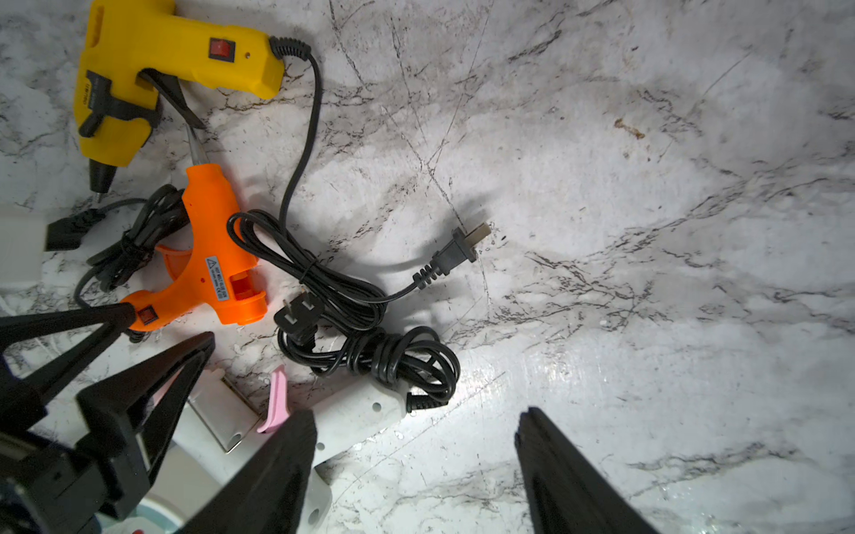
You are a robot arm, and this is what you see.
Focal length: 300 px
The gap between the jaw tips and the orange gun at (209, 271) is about 17.5 cm.
